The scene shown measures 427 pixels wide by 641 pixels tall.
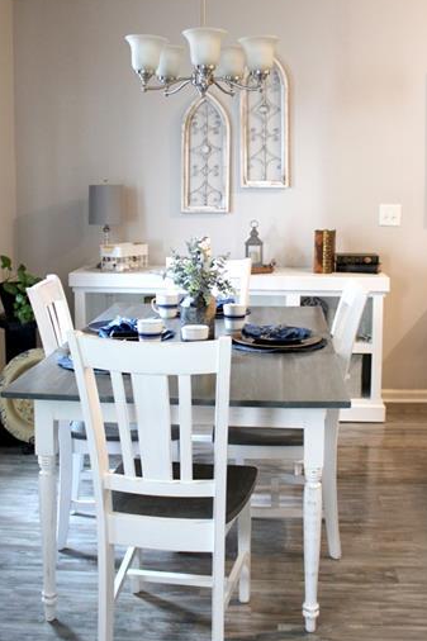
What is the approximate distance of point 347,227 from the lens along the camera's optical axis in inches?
196

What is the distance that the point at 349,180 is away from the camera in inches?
194

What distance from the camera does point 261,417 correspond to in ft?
8.07

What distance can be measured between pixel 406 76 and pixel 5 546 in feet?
11.2

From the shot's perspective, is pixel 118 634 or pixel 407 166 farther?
pixel 407 166

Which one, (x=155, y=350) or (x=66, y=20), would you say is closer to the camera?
(x=155, y=350)

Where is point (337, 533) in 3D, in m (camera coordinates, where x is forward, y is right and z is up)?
(3.06, 0.45, -0.77)

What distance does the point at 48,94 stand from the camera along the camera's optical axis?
197 inches

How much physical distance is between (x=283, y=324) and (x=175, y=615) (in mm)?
1197

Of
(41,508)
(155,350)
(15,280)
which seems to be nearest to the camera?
(155,350)

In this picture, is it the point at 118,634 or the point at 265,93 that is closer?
the point at 118,634

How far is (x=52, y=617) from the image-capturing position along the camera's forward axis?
2640 millimetres

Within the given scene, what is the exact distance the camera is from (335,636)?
2576 millimetres

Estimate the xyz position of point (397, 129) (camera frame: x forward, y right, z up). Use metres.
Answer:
(4.86, 1.09, 1.13)

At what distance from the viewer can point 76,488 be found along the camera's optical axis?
127 inches

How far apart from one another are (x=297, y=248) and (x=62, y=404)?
281 cm

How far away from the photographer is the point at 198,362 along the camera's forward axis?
2.10 m

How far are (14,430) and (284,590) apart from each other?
1.77m

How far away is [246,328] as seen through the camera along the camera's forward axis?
10.4 feet

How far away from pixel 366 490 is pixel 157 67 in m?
2.03

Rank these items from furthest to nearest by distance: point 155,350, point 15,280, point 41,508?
1. point 15,280
2. point 41,508
3. point 155,350

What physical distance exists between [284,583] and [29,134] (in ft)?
10.7

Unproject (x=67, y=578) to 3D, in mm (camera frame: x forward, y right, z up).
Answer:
(2919, -507, -893)
